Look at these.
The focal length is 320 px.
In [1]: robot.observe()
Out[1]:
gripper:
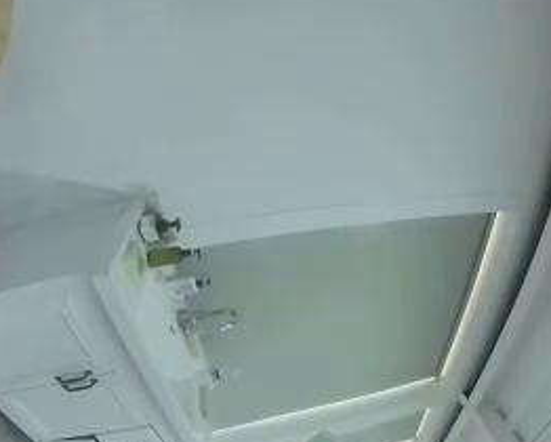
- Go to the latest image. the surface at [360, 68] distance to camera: 1.11 meters
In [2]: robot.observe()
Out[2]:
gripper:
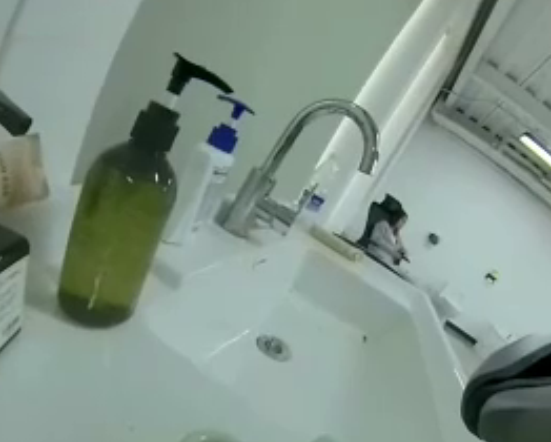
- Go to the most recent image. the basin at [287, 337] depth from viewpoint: 0.57 meters
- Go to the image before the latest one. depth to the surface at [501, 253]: 1.61 meters
